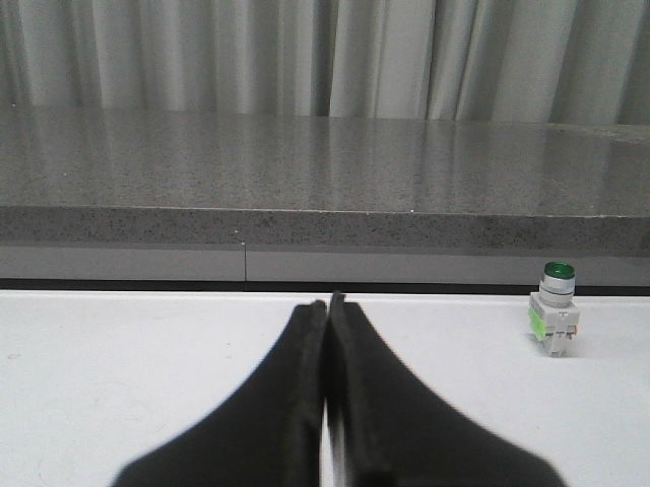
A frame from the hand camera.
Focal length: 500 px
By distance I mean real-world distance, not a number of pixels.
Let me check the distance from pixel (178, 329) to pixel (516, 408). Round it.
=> ~12 inches
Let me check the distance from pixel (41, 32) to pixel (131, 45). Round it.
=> ~7 inches
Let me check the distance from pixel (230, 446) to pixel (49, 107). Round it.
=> ~48 inches
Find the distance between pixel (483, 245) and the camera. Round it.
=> ~21 inches
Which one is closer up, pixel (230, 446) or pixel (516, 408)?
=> pixel (230, 446)
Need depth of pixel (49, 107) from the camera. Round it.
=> ~43 inches
